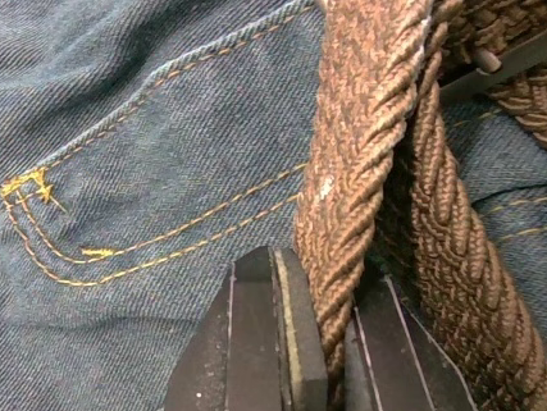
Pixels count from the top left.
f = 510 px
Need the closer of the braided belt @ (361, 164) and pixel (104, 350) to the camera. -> braided belt @ (361, 164)
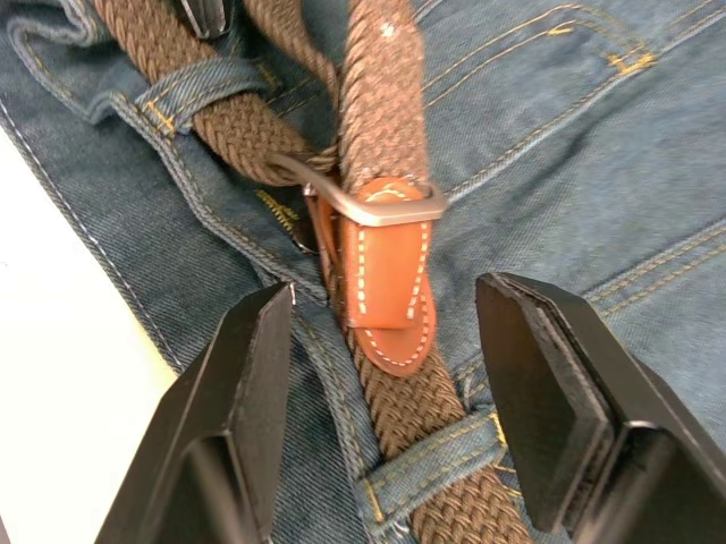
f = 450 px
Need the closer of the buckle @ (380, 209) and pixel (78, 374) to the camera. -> buckle @ (380, 209)
